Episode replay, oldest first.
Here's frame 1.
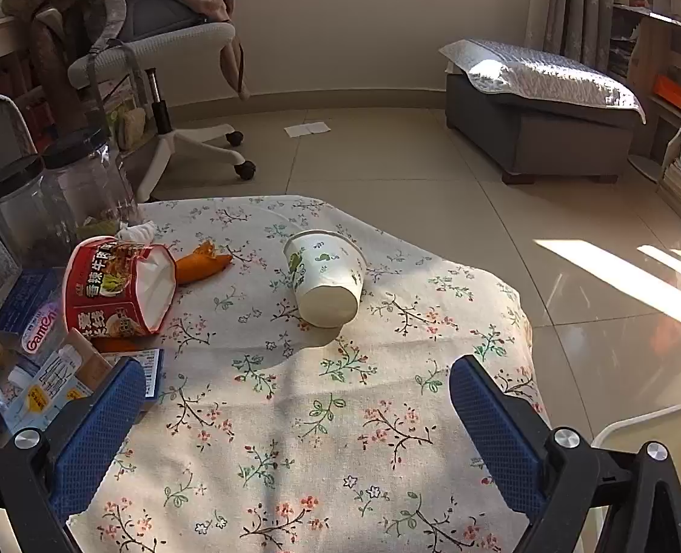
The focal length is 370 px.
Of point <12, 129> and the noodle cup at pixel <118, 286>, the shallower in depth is the noodle cup at pixel <118, 286>.
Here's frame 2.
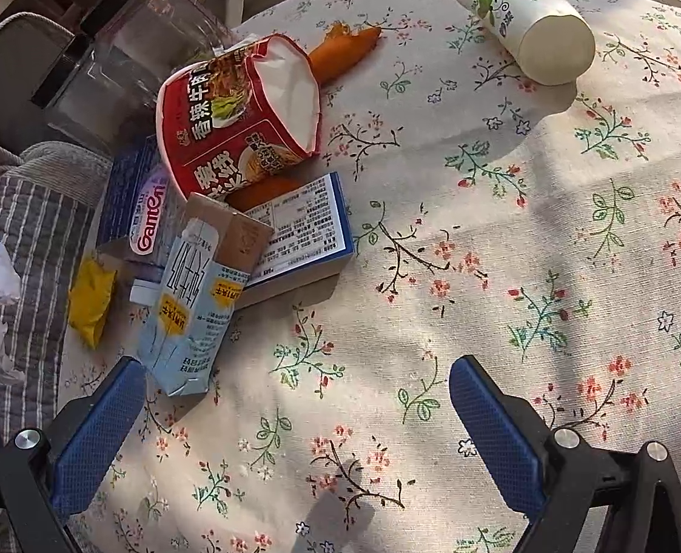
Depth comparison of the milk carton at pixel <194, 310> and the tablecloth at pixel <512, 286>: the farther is the milk carton.
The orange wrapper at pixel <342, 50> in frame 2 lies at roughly 24.6cm from the camera.
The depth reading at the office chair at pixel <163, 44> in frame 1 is 72.0cm.
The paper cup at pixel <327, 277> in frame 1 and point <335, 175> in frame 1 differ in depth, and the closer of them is the paper cup at pixel <327, 277> in frame 1.
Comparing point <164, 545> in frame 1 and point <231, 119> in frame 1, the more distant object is point <231, 119> in frame 1.
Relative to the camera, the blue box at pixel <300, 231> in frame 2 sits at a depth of 20.8cm.
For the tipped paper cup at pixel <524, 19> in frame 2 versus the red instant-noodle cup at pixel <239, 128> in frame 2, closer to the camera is the tipped paper cup.
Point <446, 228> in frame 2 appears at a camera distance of 18.8cm.
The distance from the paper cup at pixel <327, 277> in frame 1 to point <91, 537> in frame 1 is 29.1cm.
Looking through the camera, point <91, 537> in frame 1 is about 17.9cm away.
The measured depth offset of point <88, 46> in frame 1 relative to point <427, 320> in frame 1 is 45.1cm.
